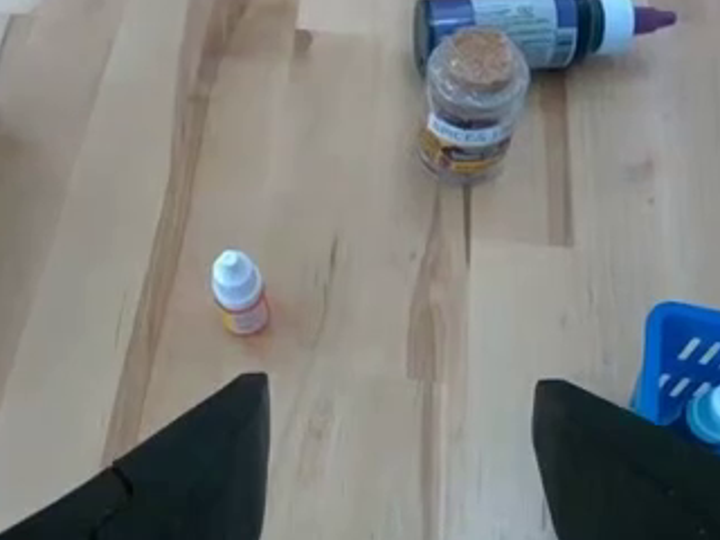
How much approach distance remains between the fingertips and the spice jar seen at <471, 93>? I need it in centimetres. Approximately 18.6 centimetres.
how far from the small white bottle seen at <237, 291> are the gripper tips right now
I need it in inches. Approximately 6.1 inches.
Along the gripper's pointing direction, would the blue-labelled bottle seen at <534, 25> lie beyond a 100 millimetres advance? Yes.
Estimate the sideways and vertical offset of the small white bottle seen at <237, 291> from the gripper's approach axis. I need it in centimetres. Left: 4.6 centimetres; down: 3.6 centimetres.
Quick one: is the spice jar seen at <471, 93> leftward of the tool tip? No.
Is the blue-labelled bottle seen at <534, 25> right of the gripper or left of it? Right.
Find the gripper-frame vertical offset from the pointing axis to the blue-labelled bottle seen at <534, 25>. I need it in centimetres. Up: 5.1 centimetres.
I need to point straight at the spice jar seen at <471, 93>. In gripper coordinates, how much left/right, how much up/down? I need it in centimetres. Right: 4.0 centimetres; up: 2.8 centimetres.
